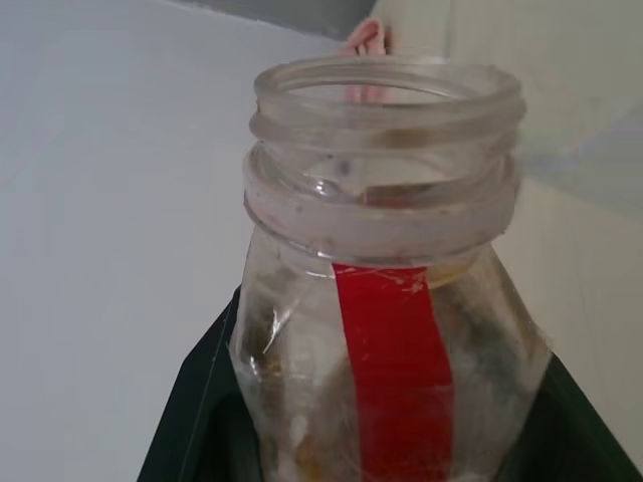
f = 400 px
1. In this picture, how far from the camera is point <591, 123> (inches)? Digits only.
9.2
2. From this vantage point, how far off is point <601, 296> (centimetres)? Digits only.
21.4
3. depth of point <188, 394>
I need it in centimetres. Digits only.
6.3
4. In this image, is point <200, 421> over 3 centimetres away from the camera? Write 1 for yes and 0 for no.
1
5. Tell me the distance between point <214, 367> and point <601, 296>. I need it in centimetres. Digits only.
22.5
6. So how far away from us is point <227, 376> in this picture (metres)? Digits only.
0.065
